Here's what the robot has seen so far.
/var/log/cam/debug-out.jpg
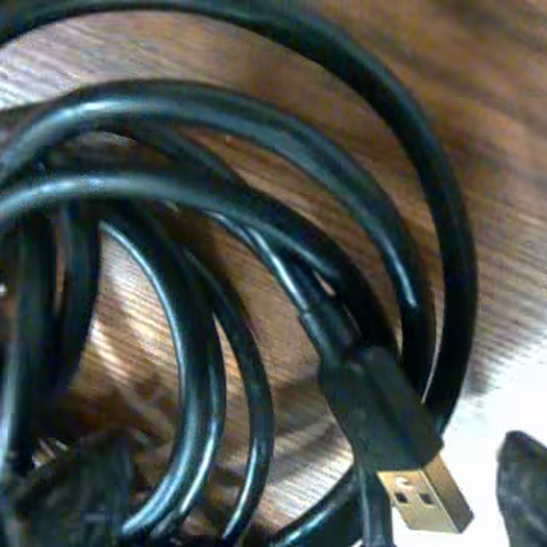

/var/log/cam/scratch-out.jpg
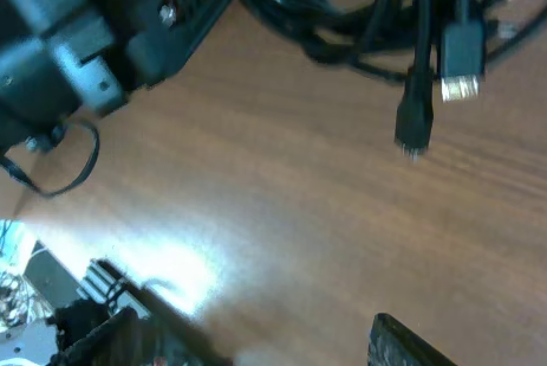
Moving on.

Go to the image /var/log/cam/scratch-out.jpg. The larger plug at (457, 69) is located 127 millimeters from the end effector's fingertips.
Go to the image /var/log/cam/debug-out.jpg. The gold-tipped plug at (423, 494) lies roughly 22 millimeters from the fingertips.
